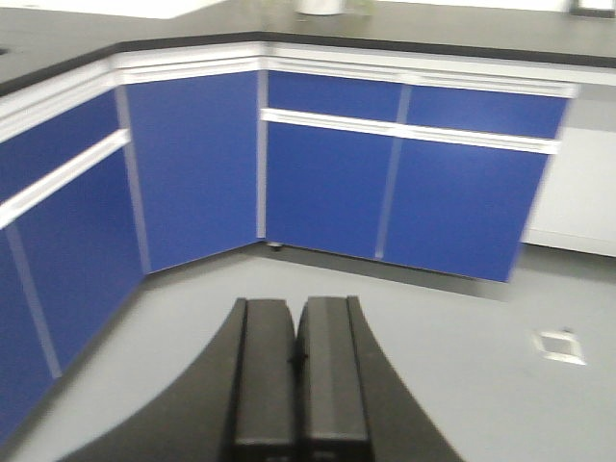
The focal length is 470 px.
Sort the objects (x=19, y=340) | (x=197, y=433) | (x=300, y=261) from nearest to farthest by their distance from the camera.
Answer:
(x=197, y=433) → (x=19, y=340) → (x=300, y=261)

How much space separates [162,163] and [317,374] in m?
1.201

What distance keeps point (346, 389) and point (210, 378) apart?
2.5cm

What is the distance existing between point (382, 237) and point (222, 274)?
516mm

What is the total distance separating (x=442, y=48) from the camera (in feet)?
3.797

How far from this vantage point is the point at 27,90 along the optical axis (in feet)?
2.712

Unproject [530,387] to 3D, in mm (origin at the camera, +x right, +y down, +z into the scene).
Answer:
(589, 443, 1196)

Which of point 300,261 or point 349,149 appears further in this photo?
point 300,261

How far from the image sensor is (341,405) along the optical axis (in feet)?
0.267

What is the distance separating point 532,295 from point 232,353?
5.415 feet

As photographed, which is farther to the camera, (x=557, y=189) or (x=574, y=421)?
(x=557, y=189)

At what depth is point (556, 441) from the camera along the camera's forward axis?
1.054 m

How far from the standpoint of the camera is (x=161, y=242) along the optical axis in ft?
4.390

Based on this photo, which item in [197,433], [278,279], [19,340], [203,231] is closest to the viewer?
[197,433]

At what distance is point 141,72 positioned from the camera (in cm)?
109.6

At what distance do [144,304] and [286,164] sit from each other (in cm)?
57.6

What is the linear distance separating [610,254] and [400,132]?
979mm

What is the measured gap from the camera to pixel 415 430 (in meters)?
0.075

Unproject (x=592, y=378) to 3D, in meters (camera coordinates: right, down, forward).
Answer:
(0.768, 0.435, 1.231)

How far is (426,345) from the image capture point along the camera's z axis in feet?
4.295

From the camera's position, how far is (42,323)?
0.915 m

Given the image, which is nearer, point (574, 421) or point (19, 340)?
point (19, 340)

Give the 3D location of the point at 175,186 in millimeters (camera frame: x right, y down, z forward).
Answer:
(-324, -66, 1285)
